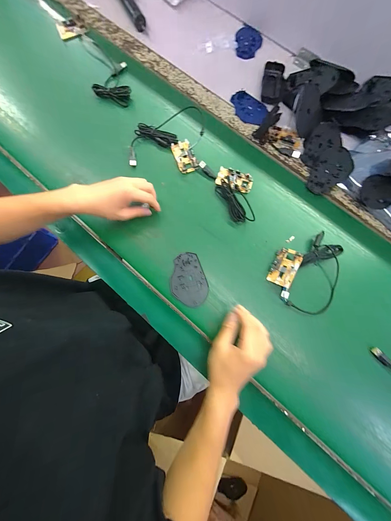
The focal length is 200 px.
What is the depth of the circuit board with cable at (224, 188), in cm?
43.4
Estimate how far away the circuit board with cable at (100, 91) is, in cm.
51.1
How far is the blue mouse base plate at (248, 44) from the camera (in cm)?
54.2
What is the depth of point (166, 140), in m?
0.44
